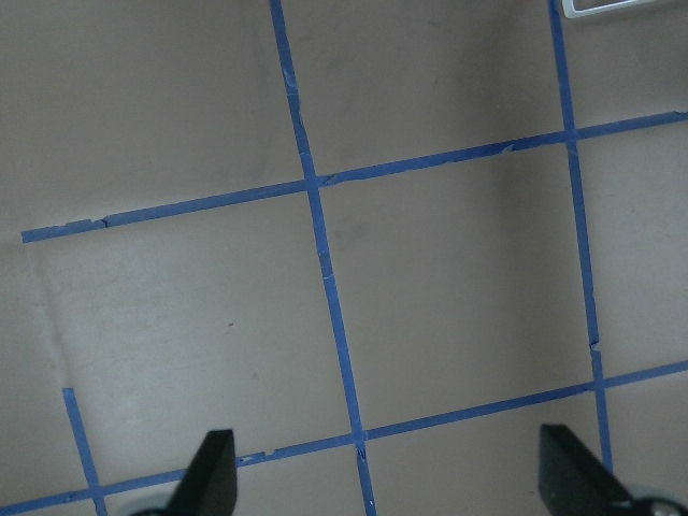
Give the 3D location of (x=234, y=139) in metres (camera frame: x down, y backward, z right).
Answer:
(-0.101, -0.426, -0.095)

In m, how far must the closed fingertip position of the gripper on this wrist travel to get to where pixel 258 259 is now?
0.300

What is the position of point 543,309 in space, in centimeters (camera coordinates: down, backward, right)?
(4.8, -46.9, 18.5)

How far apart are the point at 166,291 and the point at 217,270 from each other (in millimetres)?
49

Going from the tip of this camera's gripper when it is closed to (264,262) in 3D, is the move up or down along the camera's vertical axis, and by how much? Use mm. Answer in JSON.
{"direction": "up", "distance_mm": 53}

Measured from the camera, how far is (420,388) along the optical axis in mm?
470

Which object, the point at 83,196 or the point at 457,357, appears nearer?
the point at 83,196

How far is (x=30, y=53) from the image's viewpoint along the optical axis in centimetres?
40.3

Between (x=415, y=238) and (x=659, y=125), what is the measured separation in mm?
246

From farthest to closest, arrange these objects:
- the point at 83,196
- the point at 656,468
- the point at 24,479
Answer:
the point at 656,468 > the point at 24,479 > the point at 83,196

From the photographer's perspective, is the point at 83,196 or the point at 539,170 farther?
the point at 539,170

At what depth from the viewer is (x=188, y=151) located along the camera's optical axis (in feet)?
1.392

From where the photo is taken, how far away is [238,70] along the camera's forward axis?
0.419m

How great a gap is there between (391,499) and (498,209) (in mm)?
294

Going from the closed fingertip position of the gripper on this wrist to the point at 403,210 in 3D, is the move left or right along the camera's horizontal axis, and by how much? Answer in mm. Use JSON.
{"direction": "right", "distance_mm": 39}

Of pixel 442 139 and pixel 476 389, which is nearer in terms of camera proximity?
pixel 442 139

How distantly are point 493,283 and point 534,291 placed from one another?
0.133 feet

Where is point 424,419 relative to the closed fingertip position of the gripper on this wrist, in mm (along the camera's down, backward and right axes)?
(96, -314, 62)

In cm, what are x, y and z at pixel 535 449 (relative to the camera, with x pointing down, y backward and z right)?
(18.7, -48.8, 18.5)

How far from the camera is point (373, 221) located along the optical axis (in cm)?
44.5

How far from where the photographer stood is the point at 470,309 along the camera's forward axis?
46.3 centimetres

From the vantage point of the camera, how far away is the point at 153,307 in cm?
43.9

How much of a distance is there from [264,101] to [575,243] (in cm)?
30.8

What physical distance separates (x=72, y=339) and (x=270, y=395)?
0.180m

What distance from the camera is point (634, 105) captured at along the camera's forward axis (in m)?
0.450

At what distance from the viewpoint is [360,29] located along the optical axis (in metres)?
0.422

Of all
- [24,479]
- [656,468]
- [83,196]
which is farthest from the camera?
[656,468]
